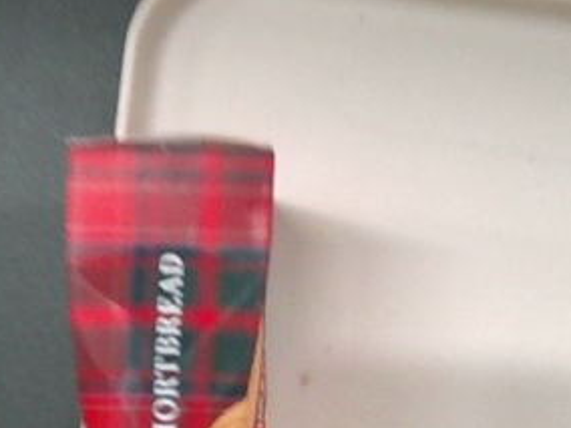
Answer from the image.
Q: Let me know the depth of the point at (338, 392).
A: about 24.8 centimetres
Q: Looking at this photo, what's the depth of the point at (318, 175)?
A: about 25.0 centimetres
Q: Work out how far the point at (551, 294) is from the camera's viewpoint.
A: about 25.5 centimetres
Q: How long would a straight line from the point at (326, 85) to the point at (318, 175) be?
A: about 2.8 centimetres
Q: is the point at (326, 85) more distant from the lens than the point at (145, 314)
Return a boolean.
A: true
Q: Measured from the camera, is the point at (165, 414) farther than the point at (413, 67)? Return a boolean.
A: false
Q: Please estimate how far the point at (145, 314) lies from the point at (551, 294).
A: about 16.0 centimetres
